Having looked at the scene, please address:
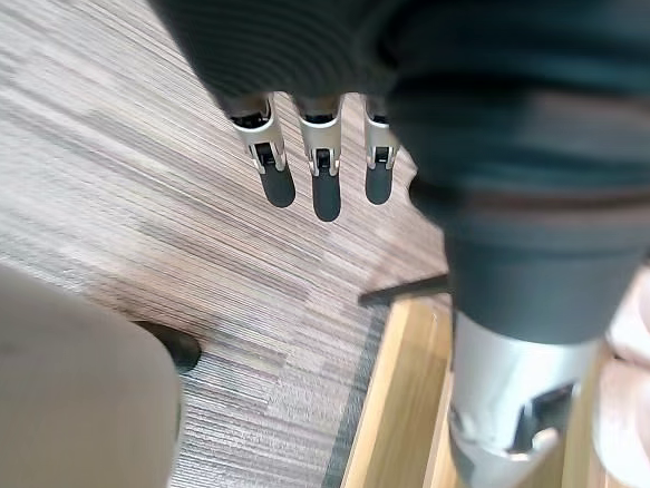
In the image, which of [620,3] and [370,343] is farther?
[370,343]

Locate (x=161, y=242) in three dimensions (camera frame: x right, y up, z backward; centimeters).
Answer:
(-25.6, 0.2, -54.2)

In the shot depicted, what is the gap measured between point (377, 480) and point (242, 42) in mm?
575

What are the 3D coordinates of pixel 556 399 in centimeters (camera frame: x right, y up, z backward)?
(6.0, -4.0, -8.2)

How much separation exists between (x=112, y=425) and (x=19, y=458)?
0.102 ft

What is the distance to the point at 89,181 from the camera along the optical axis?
522 millimetres

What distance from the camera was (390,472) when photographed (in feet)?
1.594

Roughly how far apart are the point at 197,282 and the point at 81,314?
41.2 cm

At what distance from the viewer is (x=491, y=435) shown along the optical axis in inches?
3.58

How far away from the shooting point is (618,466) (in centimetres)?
21.1

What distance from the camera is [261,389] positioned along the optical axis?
54.7 cm

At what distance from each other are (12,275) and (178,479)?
0.472m

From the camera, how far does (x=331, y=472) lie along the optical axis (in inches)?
21.95

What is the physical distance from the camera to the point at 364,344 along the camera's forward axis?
63.8 cm

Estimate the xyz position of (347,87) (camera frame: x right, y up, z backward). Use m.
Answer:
(0.005, 0.034, -0.075)

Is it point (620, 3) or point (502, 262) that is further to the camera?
point (502, 262)

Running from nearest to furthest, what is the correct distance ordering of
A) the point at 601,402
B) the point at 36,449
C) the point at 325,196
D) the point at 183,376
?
the point at 36,449, the point at 325,196, the point at 601,402, the point at 183,376

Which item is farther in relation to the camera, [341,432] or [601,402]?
[341,432]

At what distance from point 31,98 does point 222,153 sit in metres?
0.267

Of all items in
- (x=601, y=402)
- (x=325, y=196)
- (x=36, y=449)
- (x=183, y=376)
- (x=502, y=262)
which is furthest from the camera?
(x=183, y=376)

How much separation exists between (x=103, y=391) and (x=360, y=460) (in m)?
0.470

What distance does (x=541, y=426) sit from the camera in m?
0.086

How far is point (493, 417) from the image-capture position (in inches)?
3.47
